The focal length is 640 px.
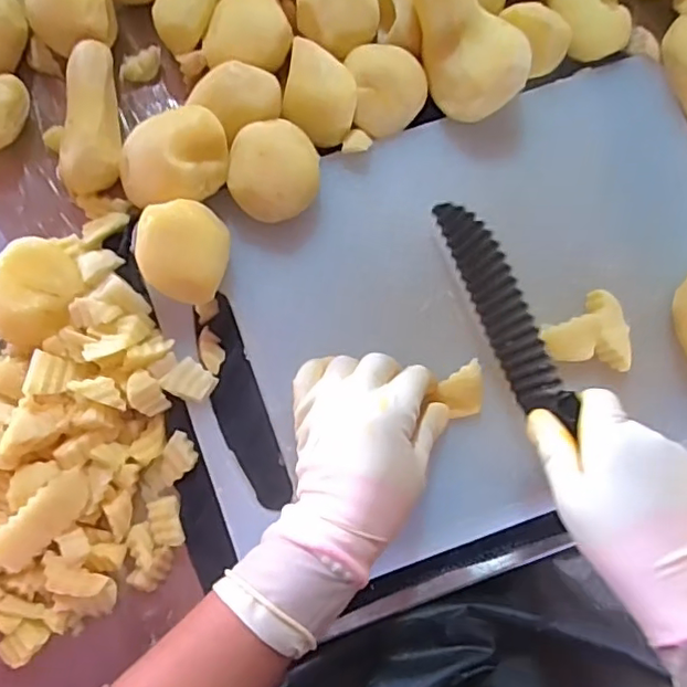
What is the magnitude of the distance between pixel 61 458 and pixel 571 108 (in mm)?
404

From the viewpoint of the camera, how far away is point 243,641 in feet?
1.007

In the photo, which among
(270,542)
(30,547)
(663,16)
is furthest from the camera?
(663,16)

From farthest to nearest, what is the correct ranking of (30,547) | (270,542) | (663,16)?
(663,16)
(30,547)
(270,542)

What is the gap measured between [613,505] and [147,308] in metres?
0.298

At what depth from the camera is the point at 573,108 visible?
446mm

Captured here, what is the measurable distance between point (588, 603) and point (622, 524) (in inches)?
5.12

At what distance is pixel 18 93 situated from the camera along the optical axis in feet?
1.412

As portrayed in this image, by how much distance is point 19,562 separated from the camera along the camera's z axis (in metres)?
0.385

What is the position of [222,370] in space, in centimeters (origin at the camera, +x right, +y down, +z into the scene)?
(-8.0, 1.8, 42.4)

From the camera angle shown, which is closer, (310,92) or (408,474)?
(408,474)

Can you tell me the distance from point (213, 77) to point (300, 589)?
1.012ft

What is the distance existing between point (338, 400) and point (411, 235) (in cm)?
13.2

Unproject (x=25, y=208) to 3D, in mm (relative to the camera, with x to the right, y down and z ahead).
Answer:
(-217, -92, 442)

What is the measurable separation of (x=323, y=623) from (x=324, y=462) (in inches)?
3.30

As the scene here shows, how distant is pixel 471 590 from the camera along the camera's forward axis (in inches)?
16.32

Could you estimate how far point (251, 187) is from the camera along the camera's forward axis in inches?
15.98

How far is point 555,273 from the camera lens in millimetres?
437

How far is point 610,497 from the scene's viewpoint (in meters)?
0.322

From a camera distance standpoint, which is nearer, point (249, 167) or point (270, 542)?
point (270, 542)

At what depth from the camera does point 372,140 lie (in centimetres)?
44.1

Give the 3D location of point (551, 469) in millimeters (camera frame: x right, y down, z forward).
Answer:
(116, 70, 353)

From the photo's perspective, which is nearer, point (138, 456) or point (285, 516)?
point (285, 516)
